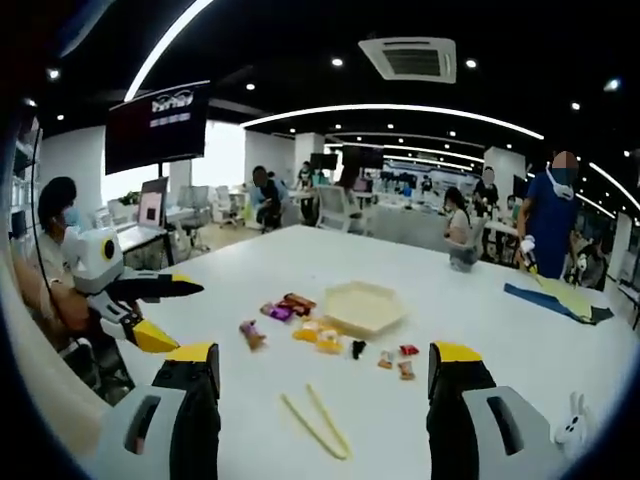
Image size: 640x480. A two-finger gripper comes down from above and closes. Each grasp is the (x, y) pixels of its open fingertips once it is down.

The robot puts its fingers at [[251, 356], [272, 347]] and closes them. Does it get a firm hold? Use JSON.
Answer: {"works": false, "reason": "misses"}

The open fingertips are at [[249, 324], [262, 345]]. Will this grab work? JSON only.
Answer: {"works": true}

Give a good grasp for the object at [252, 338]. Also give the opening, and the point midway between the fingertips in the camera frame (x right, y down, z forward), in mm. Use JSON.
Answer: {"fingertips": [[240, 338], [261, 331]], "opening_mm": 48, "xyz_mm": [-152, 182, 398]}

